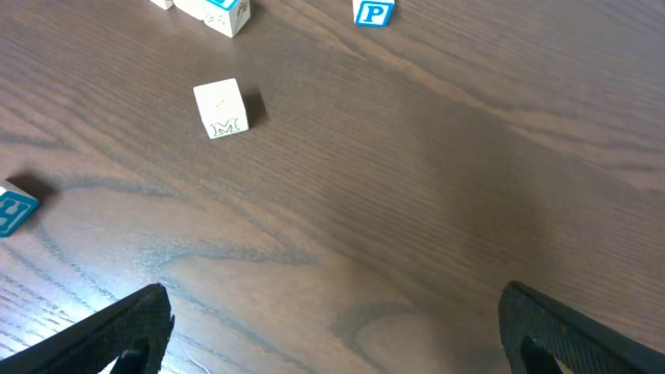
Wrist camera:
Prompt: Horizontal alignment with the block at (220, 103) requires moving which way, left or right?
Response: Left.

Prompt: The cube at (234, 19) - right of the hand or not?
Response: No.

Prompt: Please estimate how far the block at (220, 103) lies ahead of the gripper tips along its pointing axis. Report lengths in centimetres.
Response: 16.8 centimetres.

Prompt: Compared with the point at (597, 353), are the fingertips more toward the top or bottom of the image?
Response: Top.

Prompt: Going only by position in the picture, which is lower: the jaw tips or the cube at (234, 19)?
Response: The jaw tips.

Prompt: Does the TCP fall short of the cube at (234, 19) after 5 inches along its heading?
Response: Yes.

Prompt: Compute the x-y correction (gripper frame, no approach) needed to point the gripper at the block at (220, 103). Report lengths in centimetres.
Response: Left by 7.8 centimetres, up by 2.5 centimetres.

